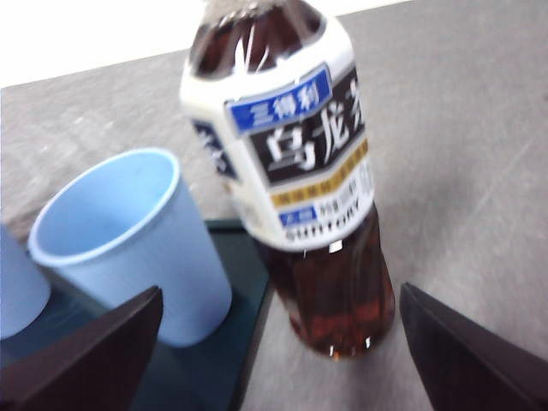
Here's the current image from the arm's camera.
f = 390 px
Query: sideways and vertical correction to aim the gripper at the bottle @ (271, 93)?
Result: Translate 0.4 centimetres to the left and 6.1 centimetres up.
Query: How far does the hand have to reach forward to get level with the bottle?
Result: Estimated 1.4 centimetres.
